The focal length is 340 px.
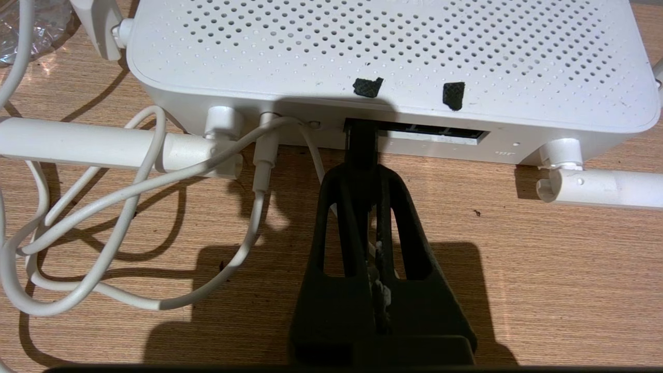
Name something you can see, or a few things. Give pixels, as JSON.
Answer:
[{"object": "ethernet cable", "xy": [361, 142]}]

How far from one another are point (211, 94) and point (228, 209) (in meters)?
0.046

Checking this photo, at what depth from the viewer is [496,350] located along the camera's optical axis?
12.6 cm

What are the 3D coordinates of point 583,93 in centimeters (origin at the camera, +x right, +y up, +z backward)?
(9.2, 3.6, -12.2)

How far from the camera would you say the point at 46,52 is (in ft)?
0.498

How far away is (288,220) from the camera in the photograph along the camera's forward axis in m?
0.136

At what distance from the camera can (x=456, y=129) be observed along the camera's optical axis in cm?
13.2

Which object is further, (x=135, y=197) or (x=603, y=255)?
(x=603, y=255)

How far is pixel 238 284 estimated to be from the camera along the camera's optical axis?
0.126 m

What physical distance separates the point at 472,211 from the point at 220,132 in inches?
4.22

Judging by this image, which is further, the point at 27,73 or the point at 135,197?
the point at 27,73

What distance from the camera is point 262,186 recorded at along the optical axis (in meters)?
0.115

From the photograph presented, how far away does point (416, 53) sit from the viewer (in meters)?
0.122

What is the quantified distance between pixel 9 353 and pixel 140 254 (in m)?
0.050

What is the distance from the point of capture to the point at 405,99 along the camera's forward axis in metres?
0.117

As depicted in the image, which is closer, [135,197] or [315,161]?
[135,197]

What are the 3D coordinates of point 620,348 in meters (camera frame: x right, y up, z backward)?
(0.113, -0.061, -0.130)

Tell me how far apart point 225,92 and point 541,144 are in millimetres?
122
